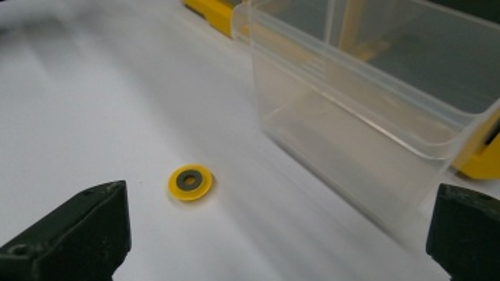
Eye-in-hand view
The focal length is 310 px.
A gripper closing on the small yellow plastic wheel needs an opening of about 2.9 cm.
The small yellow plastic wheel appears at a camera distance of 20.6 cm.
